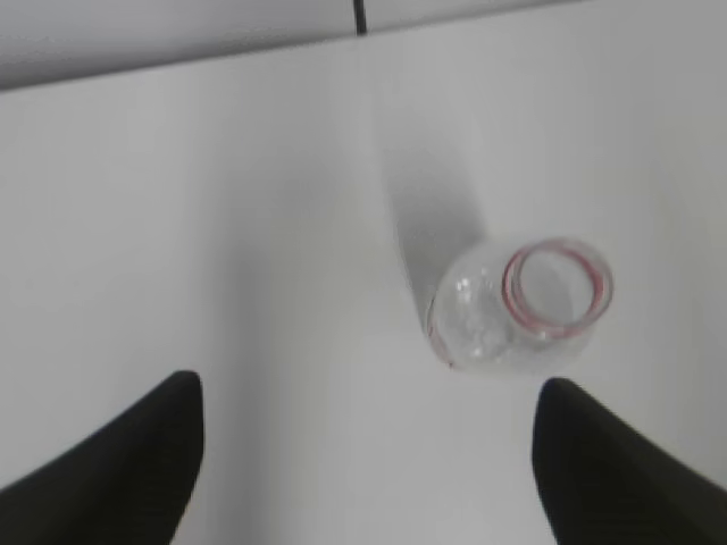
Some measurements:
The bottle is how far from the camera?
0.383 m
How far does the bottle sit to either side of the jaws?
0.099 m to the right
